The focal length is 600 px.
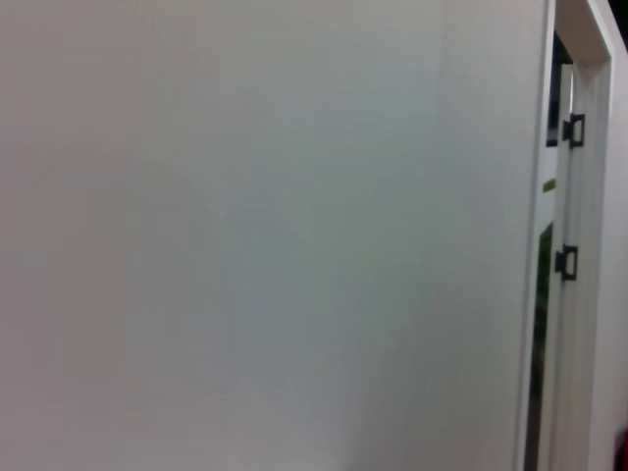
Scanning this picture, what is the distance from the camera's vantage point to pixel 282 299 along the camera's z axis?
622 millimetres

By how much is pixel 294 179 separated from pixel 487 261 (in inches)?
23.05

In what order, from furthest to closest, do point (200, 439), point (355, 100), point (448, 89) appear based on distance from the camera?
point (448, 89) → point (355, 100) → point (200, 439)

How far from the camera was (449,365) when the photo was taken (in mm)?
979

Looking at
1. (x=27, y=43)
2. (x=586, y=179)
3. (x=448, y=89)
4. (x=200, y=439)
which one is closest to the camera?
(x=27, y=43)

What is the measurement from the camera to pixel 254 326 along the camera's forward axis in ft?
1.944

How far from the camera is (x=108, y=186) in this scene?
46.1cm

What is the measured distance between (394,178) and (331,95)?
0.578 feet

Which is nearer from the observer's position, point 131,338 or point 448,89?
point 131,338

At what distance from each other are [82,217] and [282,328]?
0.251 meters

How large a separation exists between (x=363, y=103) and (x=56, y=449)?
0.500 m

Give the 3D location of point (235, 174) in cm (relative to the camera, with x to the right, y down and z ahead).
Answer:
(-6.7, -6.0, 56.0)

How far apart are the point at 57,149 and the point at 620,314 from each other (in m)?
2.279

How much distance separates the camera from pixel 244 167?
0.569 m

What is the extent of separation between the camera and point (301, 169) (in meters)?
0.638

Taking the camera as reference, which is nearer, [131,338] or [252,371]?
[131,338]

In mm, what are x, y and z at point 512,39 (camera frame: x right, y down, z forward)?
(390, -378, 1148)

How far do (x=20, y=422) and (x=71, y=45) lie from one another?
272mm

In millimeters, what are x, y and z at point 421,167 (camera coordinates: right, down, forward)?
(165, -102, 865)

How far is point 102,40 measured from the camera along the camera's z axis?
44.8 cm

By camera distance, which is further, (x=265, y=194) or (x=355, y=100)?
(x=355, y=100)

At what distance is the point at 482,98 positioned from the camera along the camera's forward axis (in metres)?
1.039

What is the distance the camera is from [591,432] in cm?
194.3
